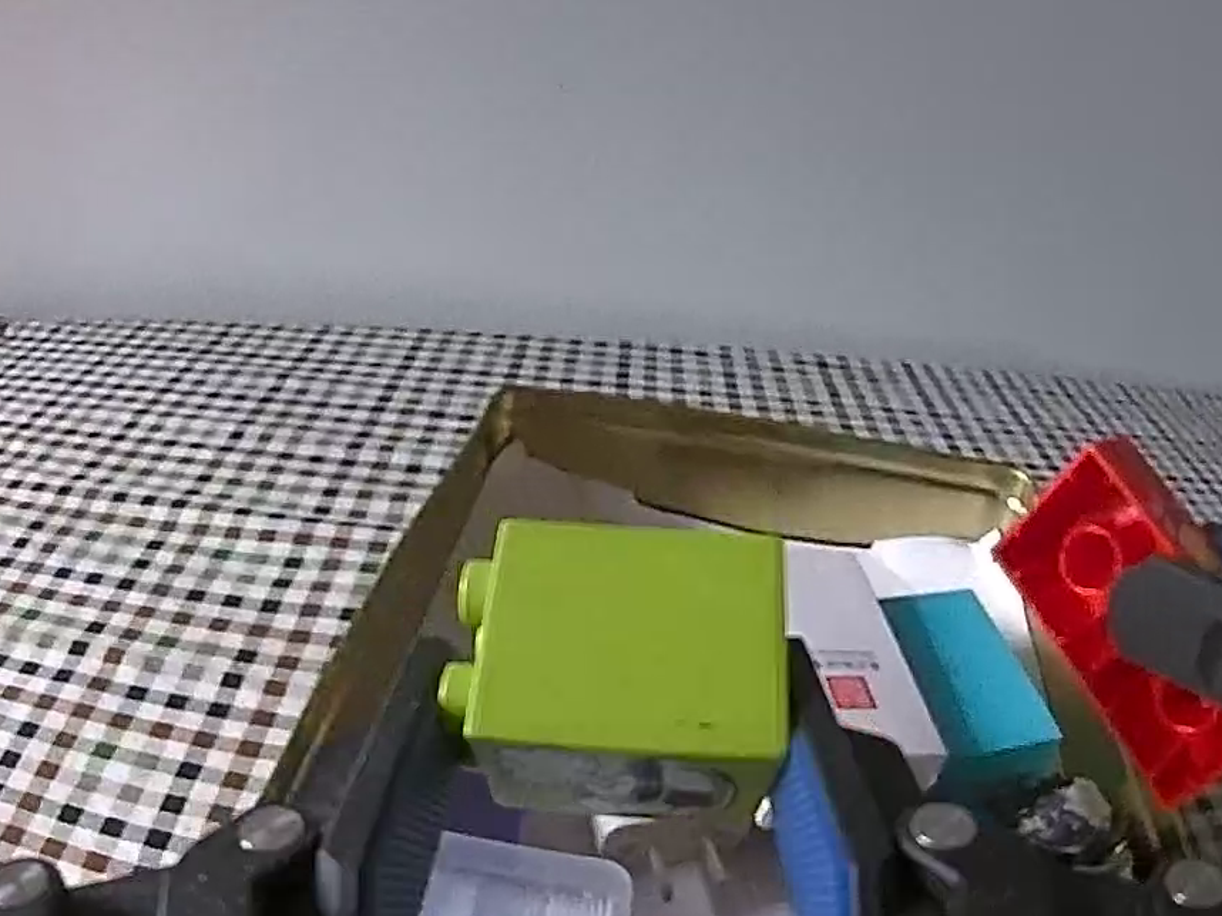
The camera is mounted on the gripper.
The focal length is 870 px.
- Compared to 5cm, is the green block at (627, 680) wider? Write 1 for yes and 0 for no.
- 0
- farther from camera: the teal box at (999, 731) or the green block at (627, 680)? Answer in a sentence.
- Given the teal box at (999, 731) and the green block at (627, 680), the farther one from the lens is the teal box.
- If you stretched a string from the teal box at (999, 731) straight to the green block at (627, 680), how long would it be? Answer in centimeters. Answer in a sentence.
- The Euclidean distance from the teal box at (999, 731) to the green block at (627, 680) measures 14.5cm.
